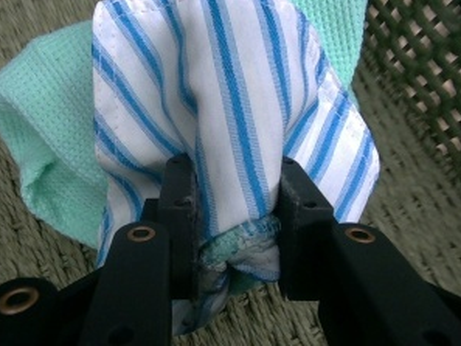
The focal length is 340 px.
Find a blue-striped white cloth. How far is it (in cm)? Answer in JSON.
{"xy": [219, 89], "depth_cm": 8.4}
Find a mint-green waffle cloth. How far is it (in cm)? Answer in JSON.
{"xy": [34, 100], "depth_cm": 10.7}
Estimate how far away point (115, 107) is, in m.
0.10
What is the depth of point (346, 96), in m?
0.11
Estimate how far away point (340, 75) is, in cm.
11.8
